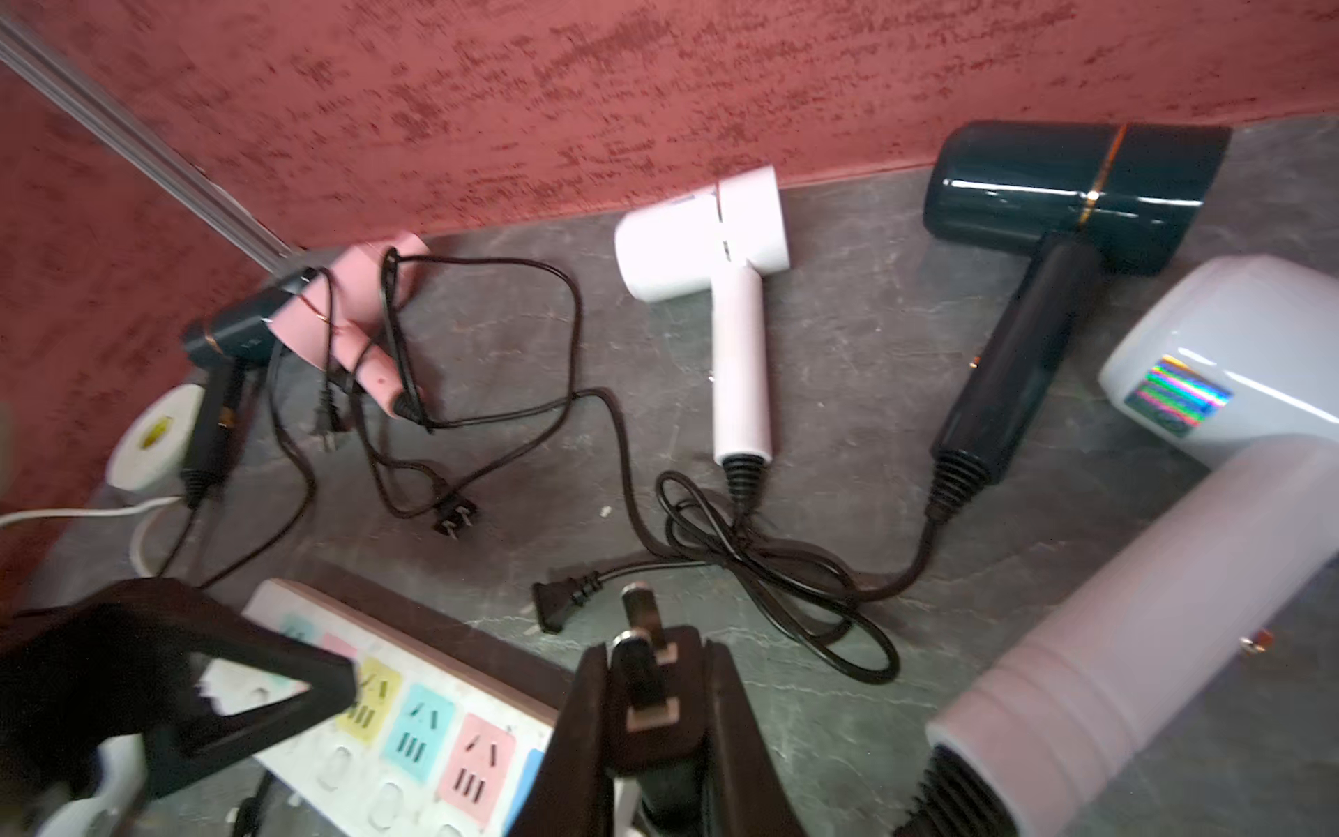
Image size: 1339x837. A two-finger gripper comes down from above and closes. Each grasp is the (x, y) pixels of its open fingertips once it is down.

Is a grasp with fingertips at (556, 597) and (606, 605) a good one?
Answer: No

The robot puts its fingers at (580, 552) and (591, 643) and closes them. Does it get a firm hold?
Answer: Yes

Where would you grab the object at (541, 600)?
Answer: [[578, 562], [584, 640]]

